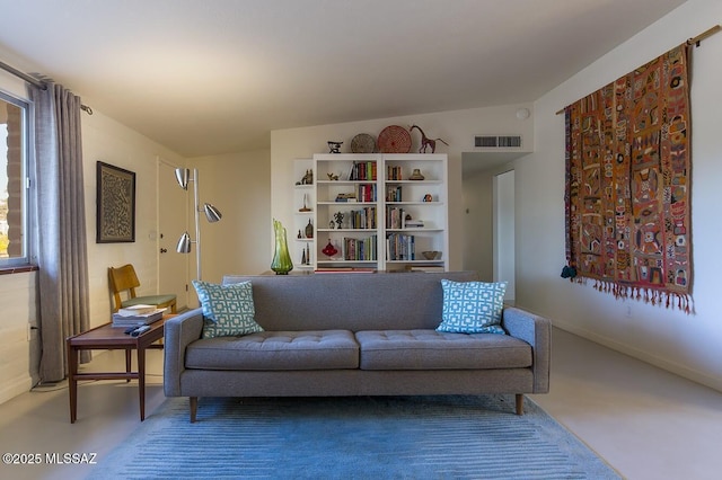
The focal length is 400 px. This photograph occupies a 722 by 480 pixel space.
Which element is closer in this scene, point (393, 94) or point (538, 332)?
point (538, 332)

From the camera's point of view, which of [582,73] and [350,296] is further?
[582,73]

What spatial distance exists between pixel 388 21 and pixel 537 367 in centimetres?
235

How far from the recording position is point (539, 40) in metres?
3.23

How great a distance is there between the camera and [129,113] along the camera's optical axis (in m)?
3.76

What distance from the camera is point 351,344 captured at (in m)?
2.25

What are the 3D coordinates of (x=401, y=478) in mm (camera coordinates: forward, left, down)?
(1702, -170, 1012)

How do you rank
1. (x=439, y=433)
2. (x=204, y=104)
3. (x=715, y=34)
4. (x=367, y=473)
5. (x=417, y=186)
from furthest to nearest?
(x=417, y=186) > (x=204, y=104) > (x=715, y=34) > (x=439, y=433) > (x=367, y=473)

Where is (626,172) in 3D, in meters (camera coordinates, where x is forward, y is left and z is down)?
(3.43, -2.27, -0.57)

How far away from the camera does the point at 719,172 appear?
2688 millimetres

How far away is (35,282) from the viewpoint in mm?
2818

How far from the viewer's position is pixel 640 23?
10.3 ft

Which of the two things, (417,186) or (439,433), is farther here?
(417,186)

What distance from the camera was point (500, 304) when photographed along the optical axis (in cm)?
252

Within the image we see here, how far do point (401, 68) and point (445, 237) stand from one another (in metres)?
2.01

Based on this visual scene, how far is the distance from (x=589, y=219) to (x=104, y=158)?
4658 mm

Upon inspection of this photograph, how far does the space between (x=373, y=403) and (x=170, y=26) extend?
257 centimetres

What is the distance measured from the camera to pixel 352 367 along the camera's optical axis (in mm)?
2225

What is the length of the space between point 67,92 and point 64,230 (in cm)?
103

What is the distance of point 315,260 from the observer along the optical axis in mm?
4660

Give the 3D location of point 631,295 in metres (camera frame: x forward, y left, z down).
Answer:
(3.45, -2.32, 0.48)

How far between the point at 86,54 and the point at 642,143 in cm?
414

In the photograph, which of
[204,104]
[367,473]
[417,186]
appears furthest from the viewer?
[417,186]
